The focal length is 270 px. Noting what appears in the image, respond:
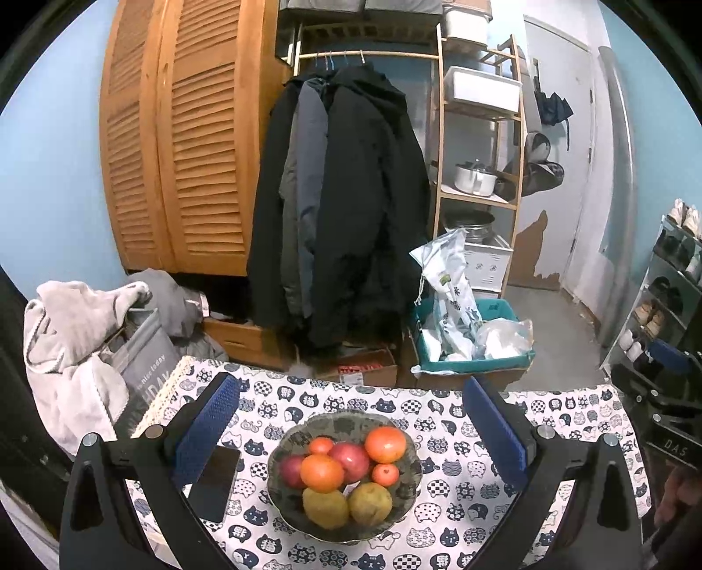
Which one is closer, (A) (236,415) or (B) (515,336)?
(A) (236,415)

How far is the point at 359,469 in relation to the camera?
1.123 feet

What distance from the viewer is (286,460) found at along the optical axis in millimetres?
364

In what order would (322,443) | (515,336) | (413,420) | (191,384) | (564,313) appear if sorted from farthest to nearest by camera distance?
(564,313) > (515,336) > (191,384) > (413,420) > (322,443)

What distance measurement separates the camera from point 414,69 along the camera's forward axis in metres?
0.789

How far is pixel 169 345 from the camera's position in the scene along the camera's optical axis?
57.8 cm

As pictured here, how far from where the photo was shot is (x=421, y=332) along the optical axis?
0.714 meters

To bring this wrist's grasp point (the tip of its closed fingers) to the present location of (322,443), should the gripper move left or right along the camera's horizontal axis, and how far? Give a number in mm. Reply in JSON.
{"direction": "left", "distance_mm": 44}

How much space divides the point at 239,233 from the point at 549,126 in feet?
6.041

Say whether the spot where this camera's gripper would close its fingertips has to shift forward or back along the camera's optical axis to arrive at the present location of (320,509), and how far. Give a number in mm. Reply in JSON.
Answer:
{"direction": "forward", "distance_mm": 155}

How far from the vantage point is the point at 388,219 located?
0.655 meters

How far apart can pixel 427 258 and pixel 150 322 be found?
2.247 feet

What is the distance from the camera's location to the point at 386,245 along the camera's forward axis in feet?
2.259

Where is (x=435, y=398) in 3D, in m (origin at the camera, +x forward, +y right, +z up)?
(0.500, 0.176, -0.208)

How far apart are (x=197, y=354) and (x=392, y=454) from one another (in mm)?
794

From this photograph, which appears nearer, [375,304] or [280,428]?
[280,428]

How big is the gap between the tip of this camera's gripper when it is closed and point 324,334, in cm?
59.5

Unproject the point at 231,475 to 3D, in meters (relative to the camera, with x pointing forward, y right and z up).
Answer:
(0.359, -0.205, -0.312)

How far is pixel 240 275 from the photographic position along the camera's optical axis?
2.670 feet

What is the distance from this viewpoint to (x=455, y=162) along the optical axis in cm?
95.4

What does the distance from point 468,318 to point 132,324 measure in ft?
3.046

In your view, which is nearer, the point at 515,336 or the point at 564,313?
the point at 515,336

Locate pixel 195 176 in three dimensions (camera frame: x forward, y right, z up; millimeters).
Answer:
(658, -462, 359)

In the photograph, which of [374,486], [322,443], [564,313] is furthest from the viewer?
[564,313]

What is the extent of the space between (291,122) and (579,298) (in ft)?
6.844

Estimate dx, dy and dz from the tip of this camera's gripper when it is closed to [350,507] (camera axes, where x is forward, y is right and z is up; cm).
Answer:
(16.4, 0.2, -26.4)

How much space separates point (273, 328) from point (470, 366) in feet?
1.838
